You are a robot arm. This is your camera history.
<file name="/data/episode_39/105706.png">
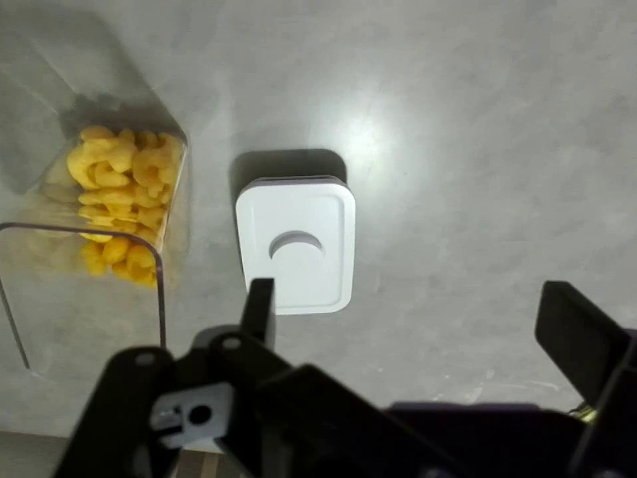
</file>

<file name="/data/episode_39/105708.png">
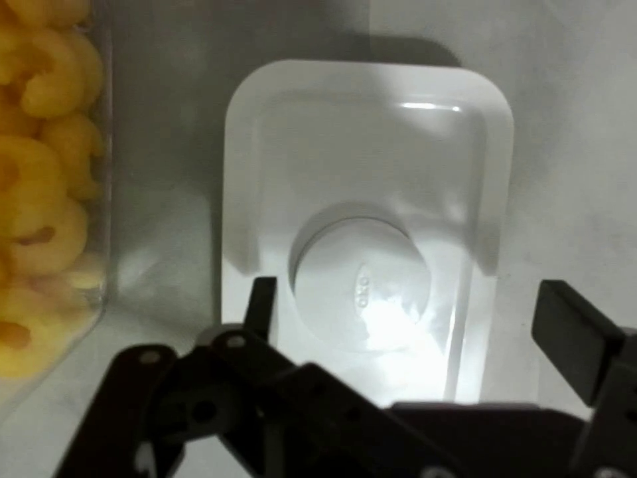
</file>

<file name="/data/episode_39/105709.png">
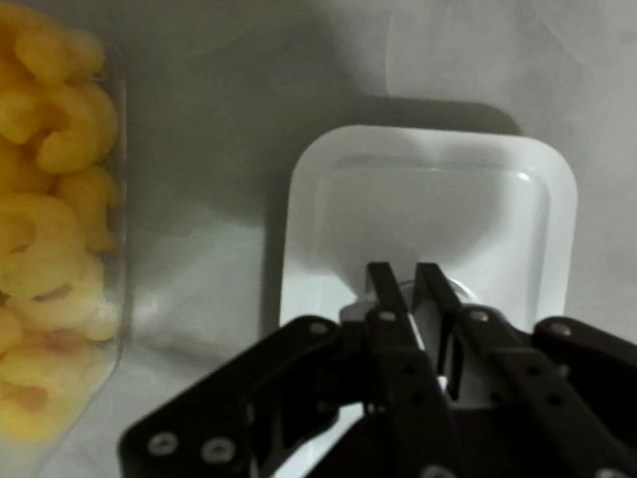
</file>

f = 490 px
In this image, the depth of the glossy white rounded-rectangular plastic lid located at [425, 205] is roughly 20.7 centimeters.
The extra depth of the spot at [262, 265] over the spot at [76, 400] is 3.8 centimeters.
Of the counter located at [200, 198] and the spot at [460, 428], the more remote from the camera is the counter located at [200, 198].
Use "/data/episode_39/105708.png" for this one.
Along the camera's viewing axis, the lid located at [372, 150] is 19.4 centimeters out.
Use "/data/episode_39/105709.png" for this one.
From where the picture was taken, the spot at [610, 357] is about 10.8 centimeters away.
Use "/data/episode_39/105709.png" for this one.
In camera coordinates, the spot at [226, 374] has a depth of 10.2 centimeters.
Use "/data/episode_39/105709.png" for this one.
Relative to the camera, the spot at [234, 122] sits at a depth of 20.2 centimeters.
